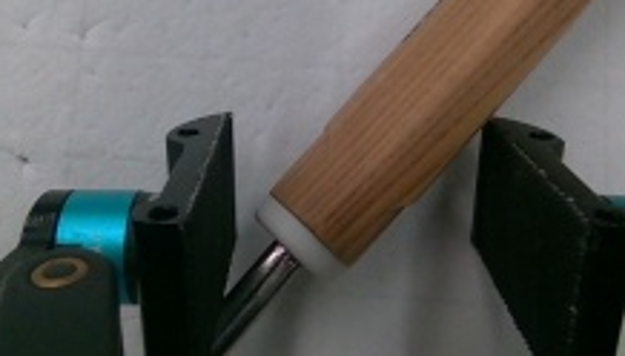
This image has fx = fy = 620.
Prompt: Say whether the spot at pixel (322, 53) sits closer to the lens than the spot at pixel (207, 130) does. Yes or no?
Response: no

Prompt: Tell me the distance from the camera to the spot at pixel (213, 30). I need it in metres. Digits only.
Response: 0.112

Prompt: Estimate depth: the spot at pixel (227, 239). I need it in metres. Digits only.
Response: 0.090

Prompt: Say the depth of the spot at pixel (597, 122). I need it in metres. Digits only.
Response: 0.112

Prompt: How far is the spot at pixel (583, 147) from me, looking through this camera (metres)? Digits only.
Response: 0.112

